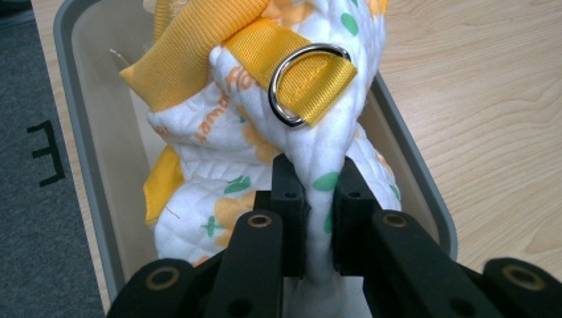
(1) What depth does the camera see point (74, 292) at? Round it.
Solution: 77cm, roughly.
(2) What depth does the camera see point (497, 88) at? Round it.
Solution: 30cm, roughly.
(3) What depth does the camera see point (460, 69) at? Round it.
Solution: 30cm, roughly.
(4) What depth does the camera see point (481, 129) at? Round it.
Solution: 29cm, roughly.
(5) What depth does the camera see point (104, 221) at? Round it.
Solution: 16cm, roughly.
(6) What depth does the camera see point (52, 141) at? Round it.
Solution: 87cm, roughly.
